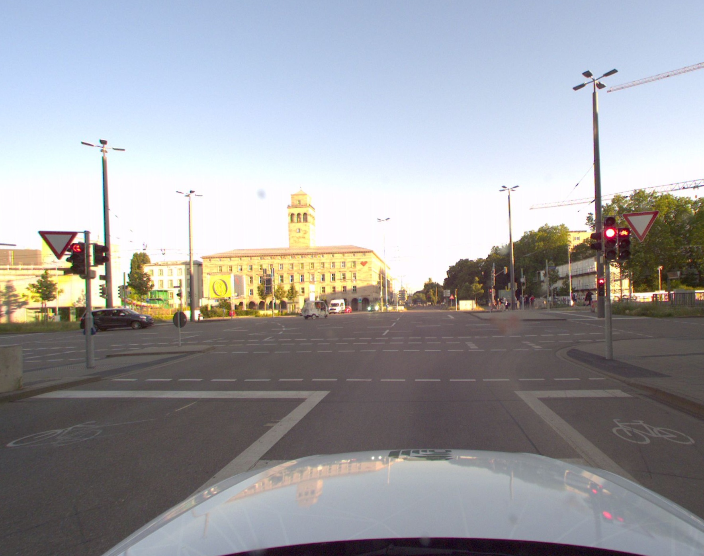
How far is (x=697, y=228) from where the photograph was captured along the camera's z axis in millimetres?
61926

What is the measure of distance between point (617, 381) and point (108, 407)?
8.61m

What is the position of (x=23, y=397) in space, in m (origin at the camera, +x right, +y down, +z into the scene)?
(-5.33, 2.00, 7.30)

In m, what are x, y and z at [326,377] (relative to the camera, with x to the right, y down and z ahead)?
(-0.47, 2.07, 8.20)

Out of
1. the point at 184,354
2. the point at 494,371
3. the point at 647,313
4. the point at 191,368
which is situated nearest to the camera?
the point at 494,371

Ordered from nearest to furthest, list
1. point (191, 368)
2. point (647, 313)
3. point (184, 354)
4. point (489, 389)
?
1. point (489, 389)
2. point (191, 368)
3. point (184, 354)
4. point (647, 313)

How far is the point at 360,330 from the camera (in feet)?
67.9

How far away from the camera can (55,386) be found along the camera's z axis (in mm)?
7885

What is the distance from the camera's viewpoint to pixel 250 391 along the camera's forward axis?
7.04 m

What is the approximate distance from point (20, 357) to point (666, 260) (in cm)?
8772

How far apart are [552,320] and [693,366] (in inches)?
601

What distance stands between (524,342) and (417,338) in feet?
14.3

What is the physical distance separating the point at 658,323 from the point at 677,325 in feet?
2.99

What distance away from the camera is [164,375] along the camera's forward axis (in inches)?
363

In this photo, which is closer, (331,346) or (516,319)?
(331,346)

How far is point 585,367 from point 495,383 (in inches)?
118

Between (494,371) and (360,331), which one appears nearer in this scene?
(494,371)

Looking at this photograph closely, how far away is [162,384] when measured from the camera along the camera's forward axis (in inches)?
318

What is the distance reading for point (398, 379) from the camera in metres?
7.60

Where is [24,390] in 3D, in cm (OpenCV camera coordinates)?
(-544, 193, 749)

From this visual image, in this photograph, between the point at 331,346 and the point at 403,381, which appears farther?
the point at 331,346

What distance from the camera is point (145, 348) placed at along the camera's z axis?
17032mm

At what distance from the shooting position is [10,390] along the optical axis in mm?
7461
